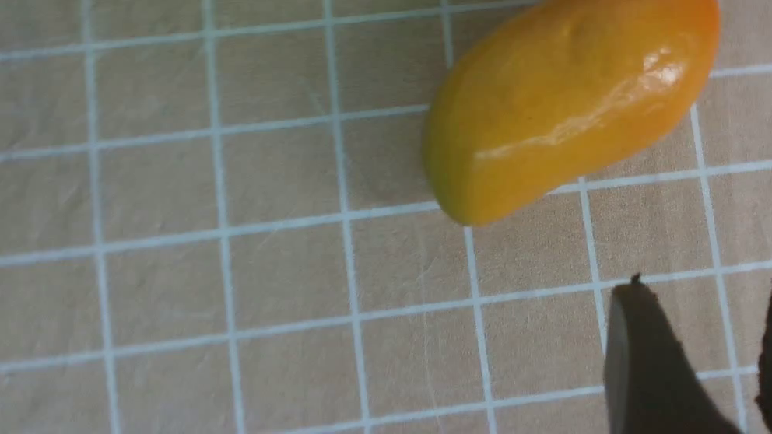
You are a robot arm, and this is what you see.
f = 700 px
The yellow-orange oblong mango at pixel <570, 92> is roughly 0.061 m across.
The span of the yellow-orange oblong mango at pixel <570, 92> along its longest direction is 0.114 m.
